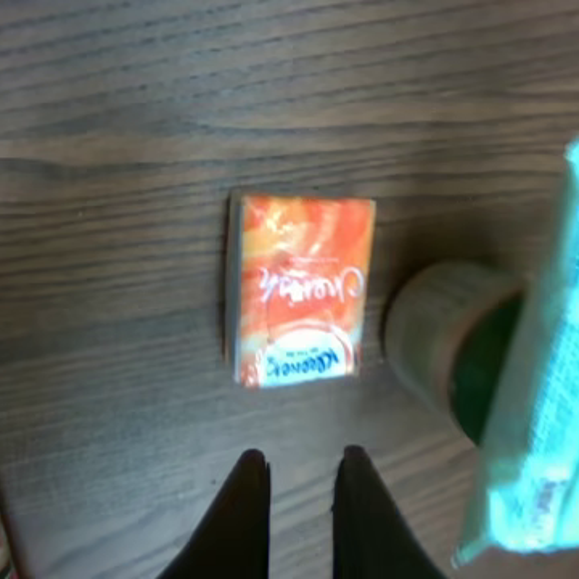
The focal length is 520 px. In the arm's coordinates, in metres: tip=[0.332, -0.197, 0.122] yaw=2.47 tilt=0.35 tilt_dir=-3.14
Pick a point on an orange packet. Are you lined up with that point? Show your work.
Orange packet: pixel (298, 235)
Spot straight below the gripper: (205, 299)
Error right in the picture ~ 0.032 m
Error up in the picture ~ 0.029 m
Picture right, in the arm's axes = (cos(yaw), sin(yaw)) = (cos(2.47), sin(2.47)) = (-0.783, 0.622)
Picture up, in the arm's axes = (-sin(yaw), cos(yaw)) = (-0.622, -0.783)
Move = error right * picture right + error up * picture up = 0.032 * (-0.783, 0.622) + 0.029 * (-0.622, -0.783) = (-0.043, -0.003) m
New position = tip + move = (0.332, -0.197) + (-0.043, -0.003) = (0.289, -0.200) m
Length of the move = sqrt((-0.043)**2 + (-0.003)**2) = 0.043 m
Lined up (within 0.02 m)? 0.043 >= 0.02, so no
